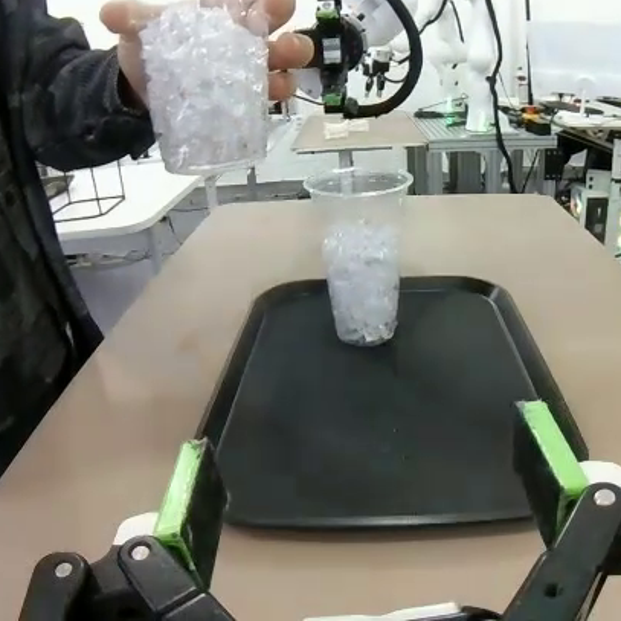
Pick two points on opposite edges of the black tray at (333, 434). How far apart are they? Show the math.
Physical span ≈ 26.5 cm
Edge pixels: (210, 408), (561, 396)
Span in the image = √((561 - 210)² + (408 - 396)²) = 351 px
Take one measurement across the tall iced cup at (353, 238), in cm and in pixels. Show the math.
Physical span ≈ 15.8 cm
Edge pixels: (346, 343), (358, 168)
Span in the image = √((358 - 346)² + (343 - 168)²) = 175 px
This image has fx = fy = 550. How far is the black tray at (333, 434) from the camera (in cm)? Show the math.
Depth = focal length · physical span / span in the image = 550 · 26.5 / 351 = 41.5 cm
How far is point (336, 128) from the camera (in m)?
2.477
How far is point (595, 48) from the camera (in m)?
2.119
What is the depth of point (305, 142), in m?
2.305
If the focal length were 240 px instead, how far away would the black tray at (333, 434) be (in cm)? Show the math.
Depth = focal length · physical span / span in the image = 240 · 26.5 / 351 = 18.1 cm
